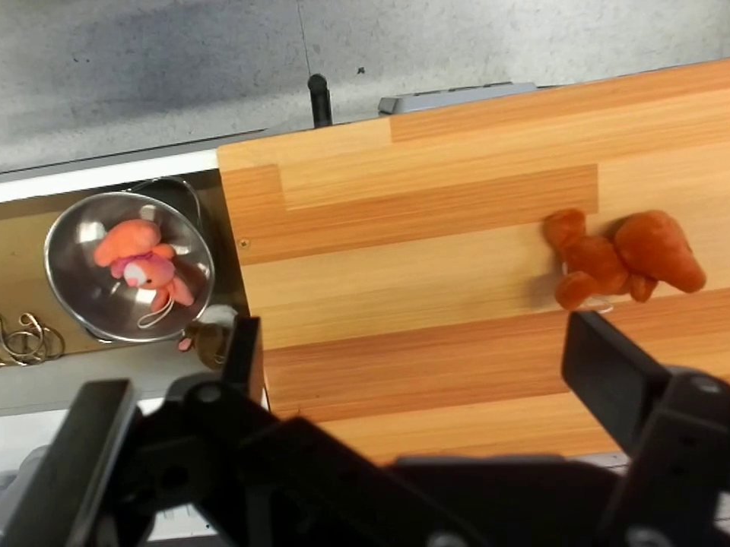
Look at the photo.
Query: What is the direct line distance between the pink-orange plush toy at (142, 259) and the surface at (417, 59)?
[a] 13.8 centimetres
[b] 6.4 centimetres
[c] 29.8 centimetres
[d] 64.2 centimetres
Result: d
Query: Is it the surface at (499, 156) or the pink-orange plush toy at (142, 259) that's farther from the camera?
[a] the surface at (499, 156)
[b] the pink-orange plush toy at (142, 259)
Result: b
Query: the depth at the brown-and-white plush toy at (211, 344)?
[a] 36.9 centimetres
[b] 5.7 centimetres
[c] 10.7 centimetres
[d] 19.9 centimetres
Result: a
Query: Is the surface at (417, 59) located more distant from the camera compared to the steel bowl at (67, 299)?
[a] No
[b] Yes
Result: b
